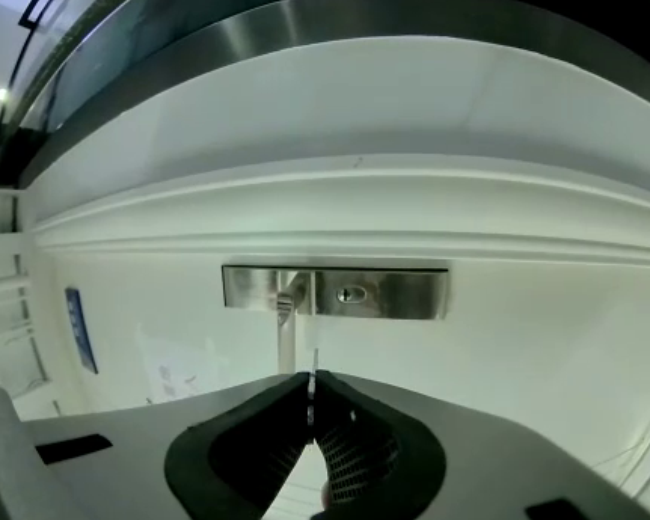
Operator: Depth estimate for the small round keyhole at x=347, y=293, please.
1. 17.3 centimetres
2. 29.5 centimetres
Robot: 2. 29.5 centimetres
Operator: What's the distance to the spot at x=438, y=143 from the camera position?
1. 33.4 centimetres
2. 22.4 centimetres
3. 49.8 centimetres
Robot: 2. 22.4 centimetres
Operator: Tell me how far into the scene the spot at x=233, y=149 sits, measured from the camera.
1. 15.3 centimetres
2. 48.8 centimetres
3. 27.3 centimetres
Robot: 3. 27.3 centimetres
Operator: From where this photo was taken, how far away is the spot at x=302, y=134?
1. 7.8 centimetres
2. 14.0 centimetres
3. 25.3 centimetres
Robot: 3. 25.3 centimetres
